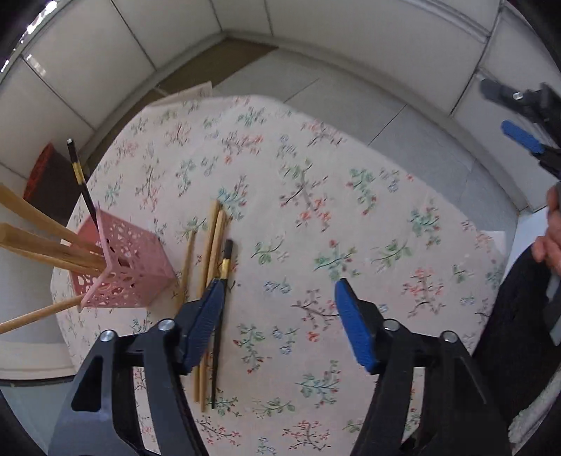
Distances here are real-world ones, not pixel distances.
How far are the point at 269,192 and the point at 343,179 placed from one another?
0.08 metres

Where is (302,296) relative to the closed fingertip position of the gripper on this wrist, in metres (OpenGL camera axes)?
(0.020, -0.025, -0.056)

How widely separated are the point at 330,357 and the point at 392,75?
2.335ft

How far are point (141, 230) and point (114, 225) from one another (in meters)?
0.04

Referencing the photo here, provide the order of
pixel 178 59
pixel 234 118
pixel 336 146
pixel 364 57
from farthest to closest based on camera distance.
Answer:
pixel 178 59 > pixel 364 57 > pixel 234 118 > pixel 336 146

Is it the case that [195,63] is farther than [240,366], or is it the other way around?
[195,63]

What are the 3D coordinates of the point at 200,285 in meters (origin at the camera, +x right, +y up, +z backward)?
(-0.078, -0.054, -0.196)

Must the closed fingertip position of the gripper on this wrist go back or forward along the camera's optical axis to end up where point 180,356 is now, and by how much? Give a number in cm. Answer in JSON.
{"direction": "back", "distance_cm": 7.2}

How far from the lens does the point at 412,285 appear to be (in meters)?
0.17

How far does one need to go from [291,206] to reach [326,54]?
72.1cm

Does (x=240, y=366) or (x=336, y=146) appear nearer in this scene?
(x=240, y=366)

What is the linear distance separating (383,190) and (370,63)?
1.891 feet

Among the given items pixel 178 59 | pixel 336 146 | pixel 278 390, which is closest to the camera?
pixel 278 390

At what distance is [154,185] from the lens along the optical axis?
243 mm

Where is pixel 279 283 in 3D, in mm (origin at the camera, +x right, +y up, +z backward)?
(-1, -49, -193)

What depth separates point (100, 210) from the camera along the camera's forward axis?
0.15 meters

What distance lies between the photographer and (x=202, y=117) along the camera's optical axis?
0.883ft

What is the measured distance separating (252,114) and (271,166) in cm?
9.0

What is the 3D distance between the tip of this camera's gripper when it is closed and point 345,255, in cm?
8.6

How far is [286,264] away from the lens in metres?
0.20

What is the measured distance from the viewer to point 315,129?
23.4 centimetres

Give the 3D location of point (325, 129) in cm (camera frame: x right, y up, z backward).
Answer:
(5.3, 11.6, -23.2)

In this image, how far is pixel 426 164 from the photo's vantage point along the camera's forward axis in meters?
0.48

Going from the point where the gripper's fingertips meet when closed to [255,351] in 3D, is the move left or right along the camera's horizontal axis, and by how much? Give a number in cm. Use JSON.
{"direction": "left", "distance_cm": 2.4}

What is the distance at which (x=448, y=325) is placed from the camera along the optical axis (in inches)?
6.12

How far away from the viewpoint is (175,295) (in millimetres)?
199

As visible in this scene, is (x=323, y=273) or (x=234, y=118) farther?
(x=234, y=118)
